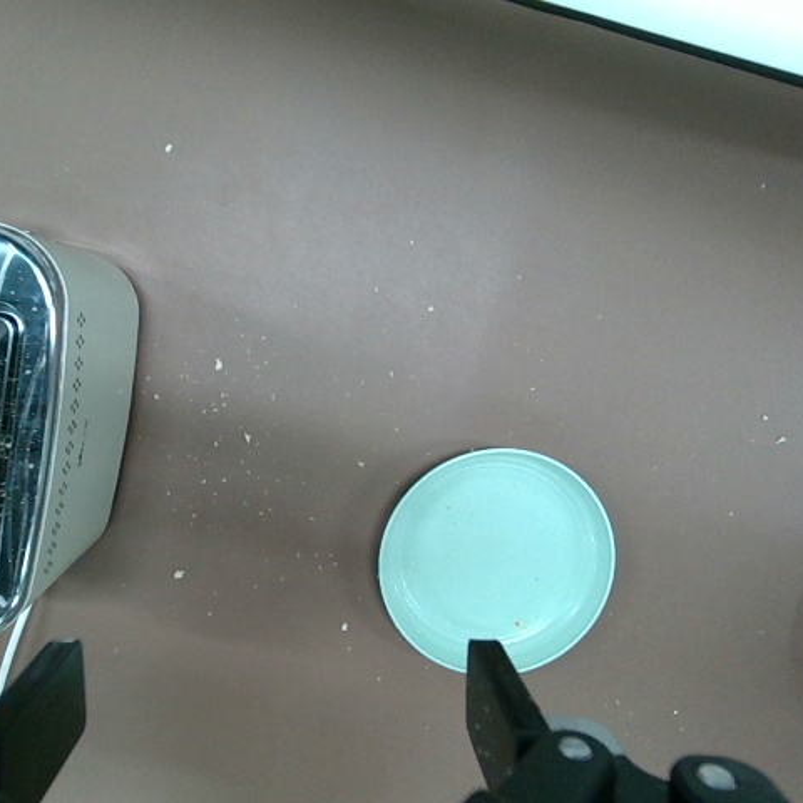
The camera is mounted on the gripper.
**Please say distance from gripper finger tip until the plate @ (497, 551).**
43.0 cm.

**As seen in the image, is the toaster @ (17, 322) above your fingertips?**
Yes.

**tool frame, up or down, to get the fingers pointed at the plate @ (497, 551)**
Down.

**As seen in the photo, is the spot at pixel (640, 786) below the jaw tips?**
Yes.

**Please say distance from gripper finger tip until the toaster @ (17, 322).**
27.1 cm.

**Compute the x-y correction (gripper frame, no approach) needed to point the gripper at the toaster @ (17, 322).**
Left: 15.6 cm, then up: 9.3 cm.

